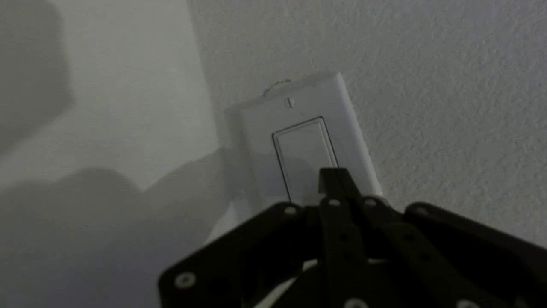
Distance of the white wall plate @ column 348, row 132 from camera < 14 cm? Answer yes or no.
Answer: no
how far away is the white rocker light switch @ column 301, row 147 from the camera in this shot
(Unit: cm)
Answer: around 19.3 cm
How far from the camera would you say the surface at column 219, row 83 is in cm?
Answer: around 21.6 cm
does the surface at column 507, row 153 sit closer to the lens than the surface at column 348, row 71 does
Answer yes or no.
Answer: yes
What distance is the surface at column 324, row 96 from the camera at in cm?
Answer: around 19.3 cm
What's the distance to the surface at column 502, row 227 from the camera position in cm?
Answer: around 16.1 cm
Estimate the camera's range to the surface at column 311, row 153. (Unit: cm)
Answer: around 19.1 cm
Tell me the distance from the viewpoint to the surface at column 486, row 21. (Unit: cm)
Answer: around 17.5 cm
